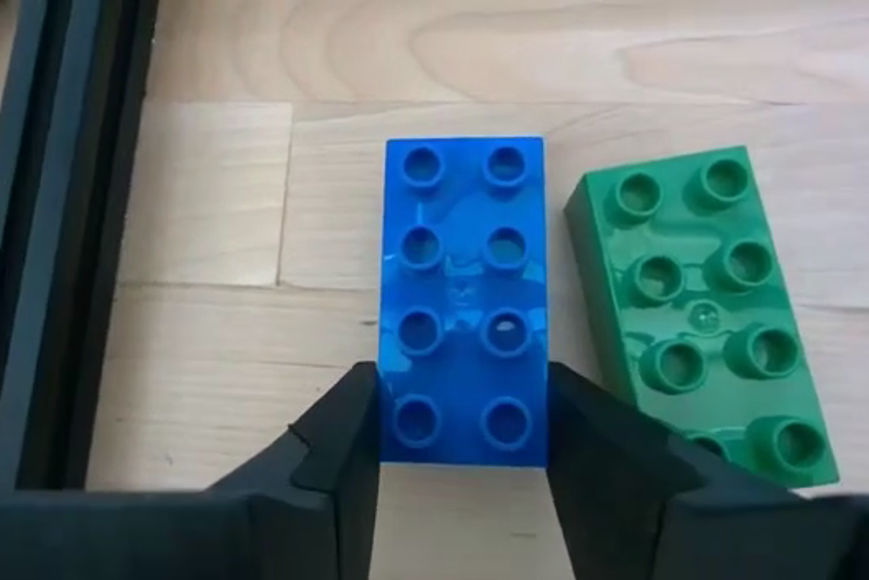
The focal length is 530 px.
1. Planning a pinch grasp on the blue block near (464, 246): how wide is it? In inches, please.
1.2 in
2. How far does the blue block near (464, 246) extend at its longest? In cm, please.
6.2 cm
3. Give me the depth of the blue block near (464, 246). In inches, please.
4.0 in
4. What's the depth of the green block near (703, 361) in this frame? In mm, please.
98 mm
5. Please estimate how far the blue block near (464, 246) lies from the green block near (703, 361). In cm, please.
4.9 cm
